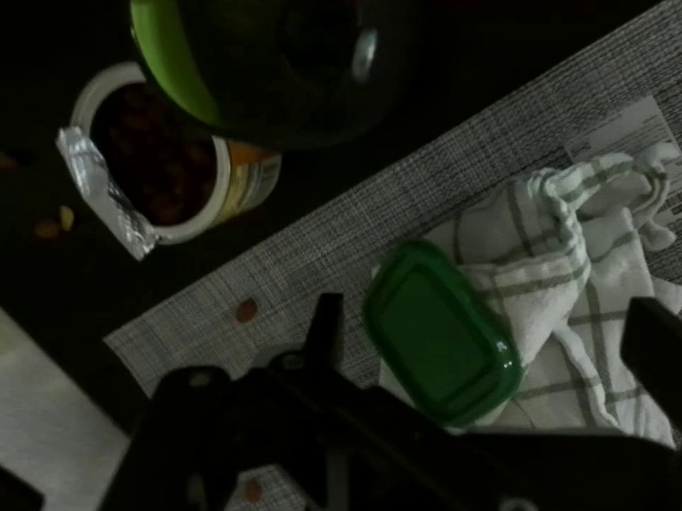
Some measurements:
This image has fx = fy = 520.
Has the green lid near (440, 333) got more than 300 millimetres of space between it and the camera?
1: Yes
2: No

2

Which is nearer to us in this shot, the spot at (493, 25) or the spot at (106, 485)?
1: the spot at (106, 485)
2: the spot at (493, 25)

2

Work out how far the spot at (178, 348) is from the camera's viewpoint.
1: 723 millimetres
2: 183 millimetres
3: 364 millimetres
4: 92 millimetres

3

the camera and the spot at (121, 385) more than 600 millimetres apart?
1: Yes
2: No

2

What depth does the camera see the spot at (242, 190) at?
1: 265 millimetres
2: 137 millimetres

1

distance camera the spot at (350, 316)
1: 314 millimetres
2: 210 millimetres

1

